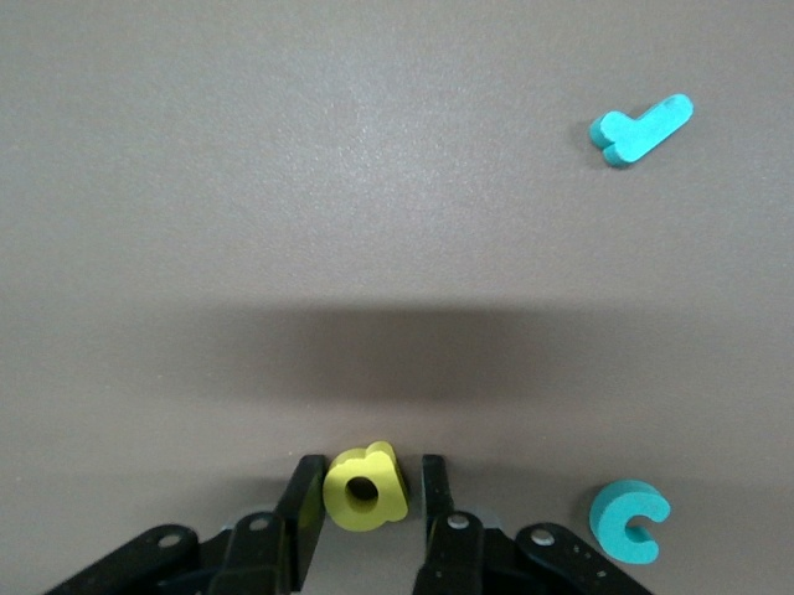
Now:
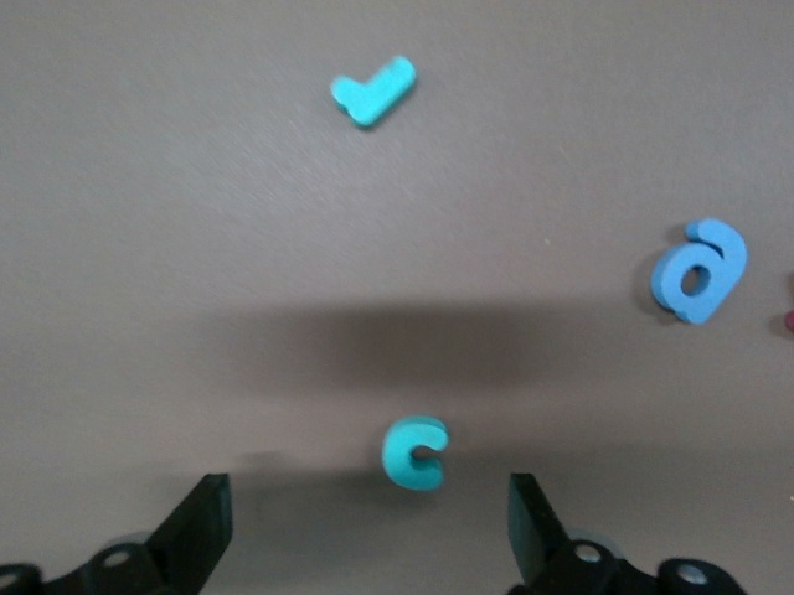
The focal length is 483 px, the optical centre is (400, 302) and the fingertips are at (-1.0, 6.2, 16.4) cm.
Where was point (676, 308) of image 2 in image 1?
out of view
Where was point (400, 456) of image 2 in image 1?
[615, 526]
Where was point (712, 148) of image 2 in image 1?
out of view
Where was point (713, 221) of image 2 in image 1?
out of view
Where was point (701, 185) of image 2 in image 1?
out of view
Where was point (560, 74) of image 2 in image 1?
out of view
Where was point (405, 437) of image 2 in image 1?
[624, 506]
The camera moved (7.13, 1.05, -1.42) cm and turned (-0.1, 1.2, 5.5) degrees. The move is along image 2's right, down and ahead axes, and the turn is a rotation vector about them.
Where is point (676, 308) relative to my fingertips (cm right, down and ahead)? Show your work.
Match in image 1: out of view, so can't triangulate
Depth: about 16.1 cm
Right of the camera = (x - centre x) * depth / focal length = (676 - 400) * 16.1 / 483 = 9.2 cm
Down from the camera = (y - centre y) * depth / focal length = (308 - 302) * 16.1 / 483 = 0.2 cm
Offset = (right, down, depth) - fingertips = (9.2, 0.2, 16.1) - (-1.0, 6.2, 16.4) = (10.2, -6.0, -0.3) cm
Is that point where the fingertips would close? no
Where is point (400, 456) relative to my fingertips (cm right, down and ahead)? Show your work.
Match in image 1: (615, 526)
Lens distortion: small
With the camera's turn undone = (615, 526) rotated by (0.1, -1.2, -5.5) degrees = (623, 502)
Parallax in x = 623 - 400 = 223 px
Pixels from centre = 623 - 400 = 223 px
Depth = (focal length * move right - pixels from centre * move ahead) / parallax = (483 * 7.13 - 223 * (-1.42)) / 223 = (3443.79 - (-316.66)) / 223 = 3760.45 / 223 = 16.9 cm
Right of the camera = (x - centre x) * depth / focal length = (400 - 400) * 16.9 / 483 = 0.0 cm
Down from the camera = (y - centre y) * depth / focal length = (456 - 302) * 16.9 / 483 = 5.4 cm
Offset = (right, down, depth) - fingertips = (0.0, 5.4, 16.9) - (-1.0, 6.2, 16.4) = (1.0, -0.8, 0.5) cm
Is that point where the fingertips would close? maybe
